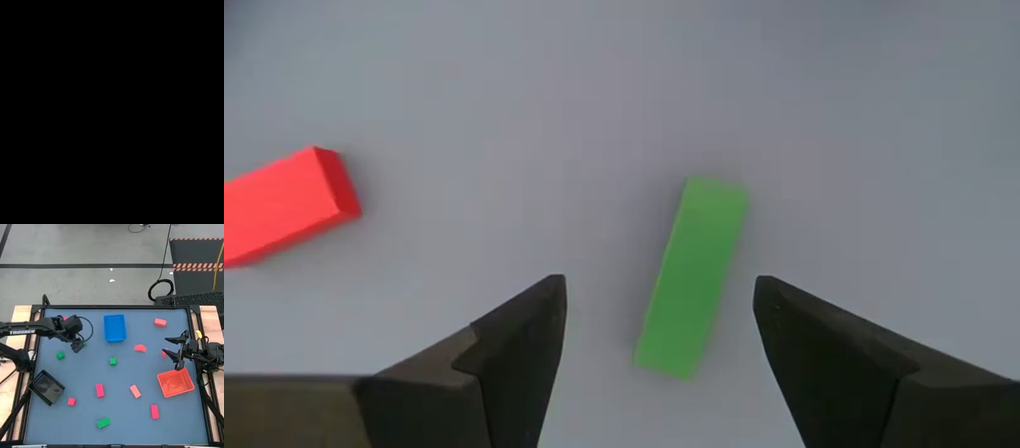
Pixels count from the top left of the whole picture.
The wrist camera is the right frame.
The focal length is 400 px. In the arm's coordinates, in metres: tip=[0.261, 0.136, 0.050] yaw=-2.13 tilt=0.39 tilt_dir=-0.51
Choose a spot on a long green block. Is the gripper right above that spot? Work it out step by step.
Long green block: pixel (693, 274)
Going straight down, the gripper lands at: (655, 284)
Error right in the picture ~ 0.015 m
Error up in the picture ~ 0.003 m
Picture right, in the arm's axes = (cos(yaw), sin(yaw)) = (cos(-2.13), sin(-2.13)) = (-0.531, -0.848)
Picture up, in the arm's axes = (-sin(yaw), cos(yaw)) = (0.848, -0.531)
Move = error right * picture right + error up * picture up = 0.015 * (-0.531, -0.848) + 0.003 * (0.848, -0.531) = (-0.005, -0.014) m
Goal = tip + move = (0.261, 0.136) + (-0.005, -0.014) = (0.256, 0.122) m
Distance to move = sqrt((-0.005)**2 + (-0.014)**2) = 0.015 m
Lined up (within 0.02 m)? 0.015 < 0.02, so yes
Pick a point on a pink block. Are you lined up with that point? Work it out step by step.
Pink block: pixel (286, 205)
Going straight down, the gripper lands at: (655, 284)
Error right in the picture ~ -0.143 m
Error up in the picture ~ 0.029 m
Picture right, in the arm's axes = (cos(yaw), sin(yaw)) = (cos(-2.13), sin(-2.13)) = (-0.531, -0.848)
Picture up, in the arm's axes = (-sin(yaw), cos(yaw)) = (0.848, -0.531)
Move = error right * picture right + error up * picture up = -0.143 * (-0.531, -0.848) + 0.029 * (0.848, -0.531) = (0.101, 0.106) m
Goal = tip + move = (0.261, 0.136) + (0.101, 0.106) = (0.362, 0.242) m
Distance to move = sqrt(0.101**2 + 0.106**2) = 0.146 m
Lined up (within 0.02 m)? 0.146 >= 0.02, so no
